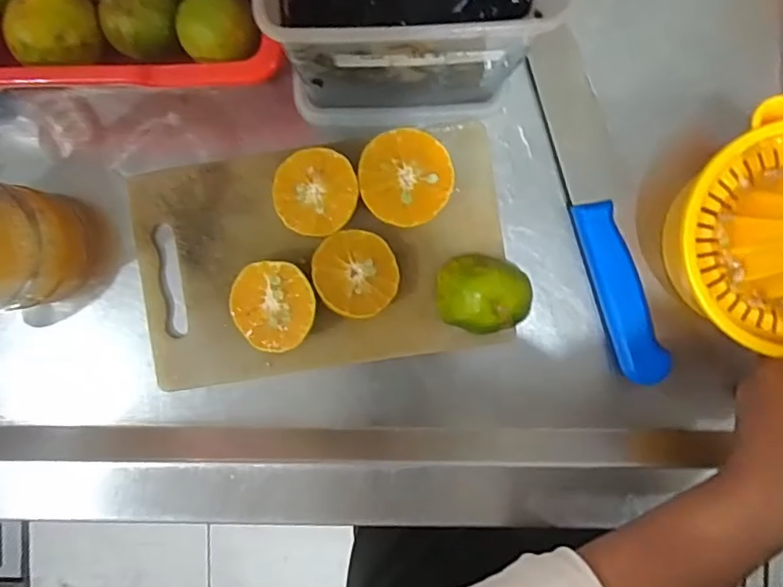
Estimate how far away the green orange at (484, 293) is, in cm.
37.3
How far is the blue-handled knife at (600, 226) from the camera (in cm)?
37.6
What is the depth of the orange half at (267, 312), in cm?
37.0
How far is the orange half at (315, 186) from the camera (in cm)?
37.0
